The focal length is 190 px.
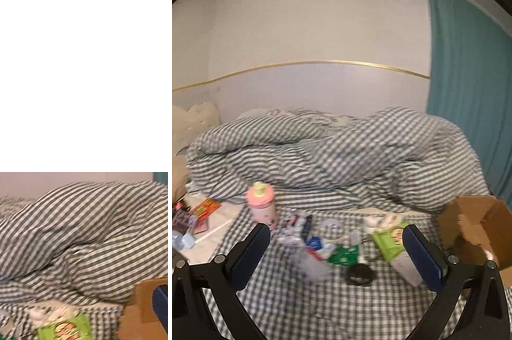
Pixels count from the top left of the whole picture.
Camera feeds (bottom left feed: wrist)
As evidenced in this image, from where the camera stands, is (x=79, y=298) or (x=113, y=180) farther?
(x=113, y=180)

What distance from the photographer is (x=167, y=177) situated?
1259 millimetres

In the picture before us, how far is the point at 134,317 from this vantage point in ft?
1.112

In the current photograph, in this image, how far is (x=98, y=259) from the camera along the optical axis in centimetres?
51.8

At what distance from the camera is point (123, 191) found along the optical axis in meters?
0.540

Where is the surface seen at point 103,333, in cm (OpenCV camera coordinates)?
(5.4, 20.8, 48.0)

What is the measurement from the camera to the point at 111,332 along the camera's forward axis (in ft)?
1.579

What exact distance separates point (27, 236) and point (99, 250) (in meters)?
0.200

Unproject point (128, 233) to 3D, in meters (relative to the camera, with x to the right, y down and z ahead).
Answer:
(0.129, -0.062, 0.539)

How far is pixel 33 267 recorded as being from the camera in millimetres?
558

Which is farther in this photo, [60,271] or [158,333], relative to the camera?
[60,271]

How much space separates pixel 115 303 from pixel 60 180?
100.2 centimetres

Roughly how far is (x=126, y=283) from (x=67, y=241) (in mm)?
197

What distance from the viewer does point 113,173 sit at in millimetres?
1227

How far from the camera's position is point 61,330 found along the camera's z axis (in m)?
0.461

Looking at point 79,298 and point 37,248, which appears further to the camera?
point 79,298

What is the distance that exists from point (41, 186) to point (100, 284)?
1023 mm
